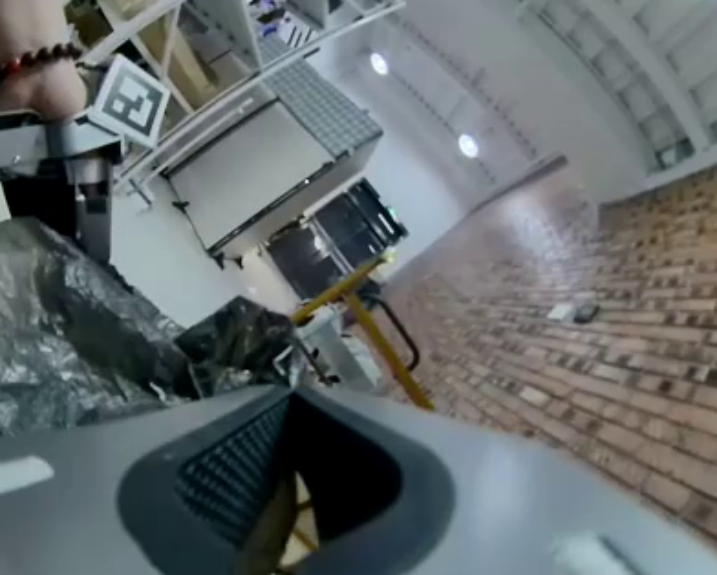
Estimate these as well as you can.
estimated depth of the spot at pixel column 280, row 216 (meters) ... 2.40
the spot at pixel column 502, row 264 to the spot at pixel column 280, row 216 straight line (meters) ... 1.97
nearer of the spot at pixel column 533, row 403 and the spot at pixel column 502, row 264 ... spot at pixel column 533, row 403
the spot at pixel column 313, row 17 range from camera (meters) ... 1.04
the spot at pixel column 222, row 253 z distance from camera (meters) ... 2.13
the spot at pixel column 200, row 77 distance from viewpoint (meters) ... 0.88
